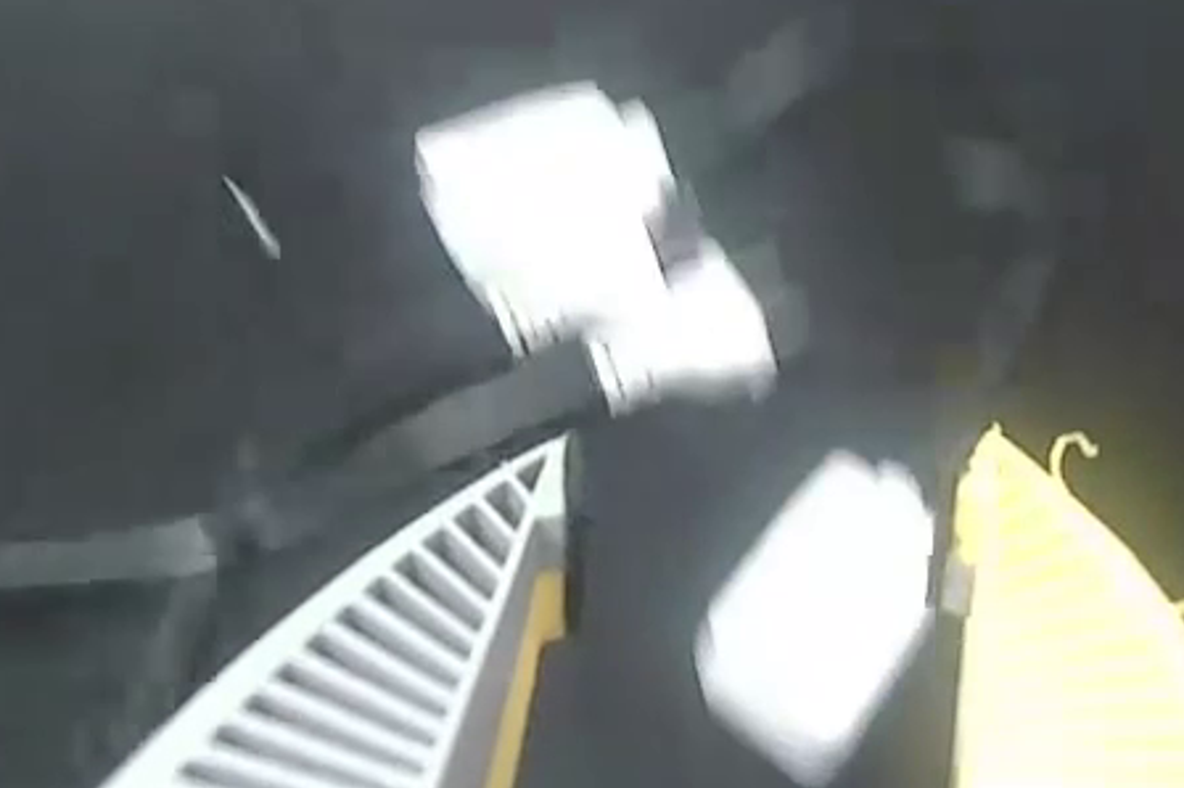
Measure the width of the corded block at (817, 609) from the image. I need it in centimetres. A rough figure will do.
around 4 centimetres
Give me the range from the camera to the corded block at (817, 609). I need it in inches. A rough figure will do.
around 10 inches
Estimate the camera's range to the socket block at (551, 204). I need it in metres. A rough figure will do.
around 0.29 metres
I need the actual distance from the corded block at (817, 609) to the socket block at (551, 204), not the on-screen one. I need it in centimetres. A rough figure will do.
around 12 centimetres
